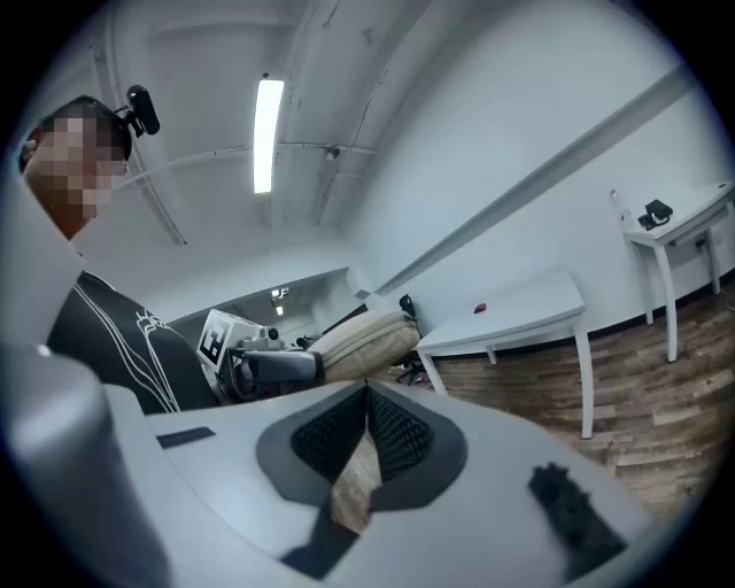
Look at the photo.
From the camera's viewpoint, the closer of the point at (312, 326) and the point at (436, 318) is the point at (436, 318).
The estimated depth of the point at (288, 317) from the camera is 17.6 feet.
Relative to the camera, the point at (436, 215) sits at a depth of 5.3 feet.
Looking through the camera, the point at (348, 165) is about 6.7 feet away.
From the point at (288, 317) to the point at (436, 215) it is 17.2 feet.
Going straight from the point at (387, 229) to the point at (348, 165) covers 3.4 feet.
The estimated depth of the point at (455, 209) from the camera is 4.8 feet.
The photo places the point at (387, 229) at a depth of 7.4 feet.
